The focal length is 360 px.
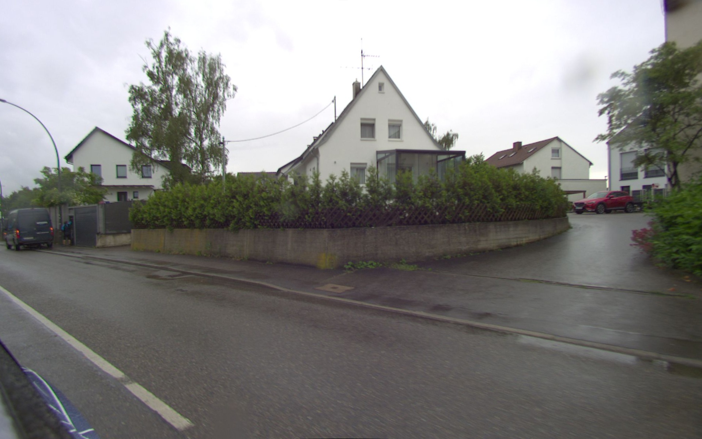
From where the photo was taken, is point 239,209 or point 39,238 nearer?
point 239,209

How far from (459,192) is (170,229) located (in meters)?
11.9

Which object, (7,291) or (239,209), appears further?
(239,209)

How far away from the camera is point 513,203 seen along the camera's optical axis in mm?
11879

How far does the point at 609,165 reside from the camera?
3269 cm

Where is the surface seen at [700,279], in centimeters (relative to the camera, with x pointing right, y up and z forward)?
(647, -108, 665)

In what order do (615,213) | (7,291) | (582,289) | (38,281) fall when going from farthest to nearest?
(615,213) > (38,281) > (7,291) > (582,289)

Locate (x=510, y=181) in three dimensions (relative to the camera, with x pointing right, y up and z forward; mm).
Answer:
(5666, 1213, 12491)

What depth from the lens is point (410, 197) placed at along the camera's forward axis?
34.3 ft

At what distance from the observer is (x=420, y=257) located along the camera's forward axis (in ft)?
33.4

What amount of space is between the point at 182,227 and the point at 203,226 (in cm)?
166

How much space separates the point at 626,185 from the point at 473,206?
28.7m

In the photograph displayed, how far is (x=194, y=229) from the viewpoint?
14.4 meters

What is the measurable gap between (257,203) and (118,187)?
3301 centimetres

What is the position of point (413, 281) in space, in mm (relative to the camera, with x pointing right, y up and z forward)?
(1880, -1695, 10131)

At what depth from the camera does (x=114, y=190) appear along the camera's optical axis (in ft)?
122

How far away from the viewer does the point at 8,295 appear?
26.6 feet

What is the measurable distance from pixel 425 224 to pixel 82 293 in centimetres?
870

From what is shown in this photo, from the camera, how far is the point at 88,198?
99.5 feet

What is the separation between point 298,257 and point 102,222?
18056mm

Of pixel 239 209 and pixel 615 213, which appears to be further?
pixel 615 213

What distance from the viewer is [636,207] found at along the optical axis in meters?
25.4

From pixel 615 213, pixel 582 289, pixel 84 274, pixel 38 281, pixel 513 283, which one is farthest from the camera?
pixel 615 213
